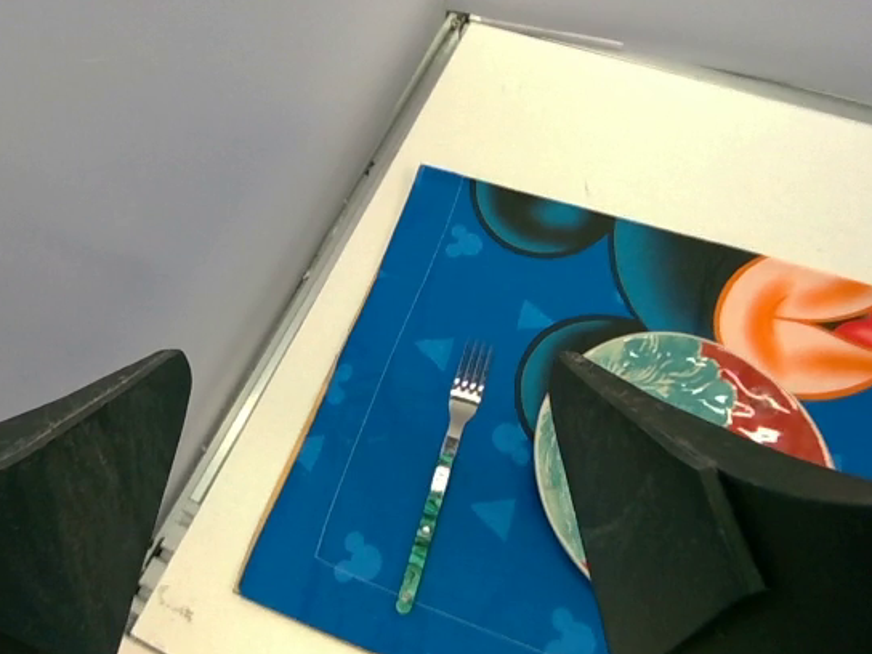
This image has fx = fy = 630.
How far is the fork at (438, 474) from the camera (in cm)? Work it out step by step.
Actual size ≈ 21.4 cm
Opposite edges: (396, 604), (482, 344)
Size in the image = √((482 − 396)² + (604 − 344)²) = 274 px
Depth = focal length × actual size ÷ size in the image = 630 × 21.4 ÷ 274 = 49.2 cm
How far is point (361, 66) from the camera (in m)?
0.609
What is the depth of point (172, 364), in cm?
13.9
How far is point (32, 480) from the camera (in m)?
0.085
